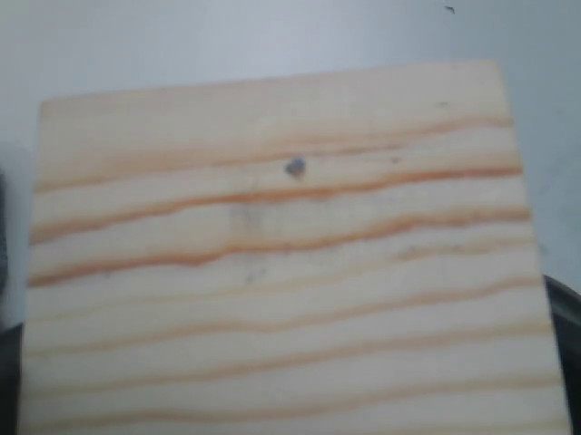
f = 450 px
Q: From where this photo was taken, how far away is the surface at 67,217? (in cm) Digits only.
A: 6.9
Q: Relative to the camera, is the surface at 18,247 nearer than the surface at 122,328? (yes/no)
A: no
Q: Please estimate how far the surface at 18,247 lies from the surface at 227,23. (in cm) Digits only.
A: 20.1
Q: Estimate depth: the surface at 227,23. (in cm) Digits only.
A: 31.3
